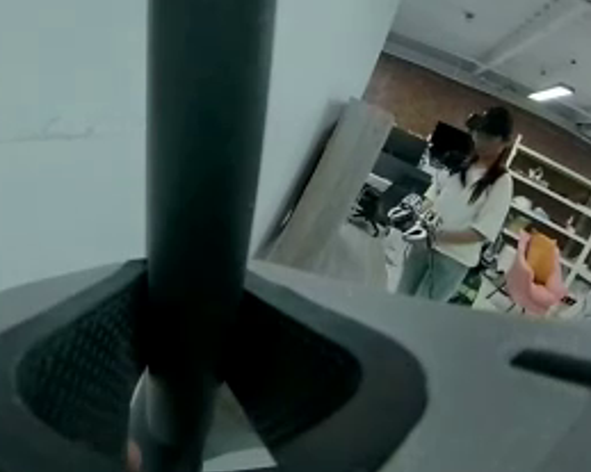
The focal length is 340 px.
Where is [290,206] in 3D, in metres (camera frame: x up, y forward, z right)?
(0.093, 1.140, -0.013)

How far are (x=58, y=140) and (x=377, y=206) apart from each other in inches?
125.22

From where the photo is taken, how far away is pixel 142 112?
0.765 feet

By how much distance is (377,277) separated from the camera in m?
1.539

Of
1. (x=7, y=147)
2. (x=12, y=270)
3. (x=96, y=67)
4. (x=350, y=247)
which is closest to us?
(x=7, y=147)

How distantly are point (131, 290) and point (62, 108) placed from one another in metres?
0.143

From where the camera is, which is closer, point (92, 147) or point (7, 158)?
point (7, 158)

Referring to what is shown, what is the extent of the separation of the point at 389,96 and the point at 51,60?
5.533 meters

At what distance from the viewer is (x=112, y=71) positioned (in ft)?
0.585

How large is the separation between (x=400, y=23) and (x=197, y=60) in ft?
17.035

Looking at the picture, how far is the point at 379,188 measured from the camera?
3173 millimetres

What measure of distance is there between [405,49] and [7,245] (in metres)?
5.717

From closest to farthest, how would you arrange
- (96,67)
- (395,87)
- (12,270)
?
1. (96,67)
2. (12,270)
3. (395,87)

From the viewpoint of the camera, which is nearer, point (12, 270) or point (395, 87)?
point (12, 270)

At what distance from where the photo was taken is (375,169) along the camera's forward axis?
3.143 m

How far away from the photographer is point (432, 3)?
10.693 ft

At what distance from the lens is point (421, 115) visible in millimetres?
5093

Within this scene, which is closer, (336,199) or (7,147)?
(7,147)

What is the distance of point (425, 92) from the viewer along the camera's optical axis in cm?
504.4

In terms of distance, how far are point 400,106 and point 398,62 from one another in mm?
685

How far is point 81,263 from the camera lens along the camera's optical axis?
269 mm

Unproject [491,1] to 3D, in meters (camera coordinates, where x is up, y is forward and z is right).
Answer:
(1.974, 2.733, 2.022)

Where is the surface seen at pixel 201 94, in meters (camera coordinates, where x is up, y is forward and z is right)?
(0.024, 0.055, -0.016)
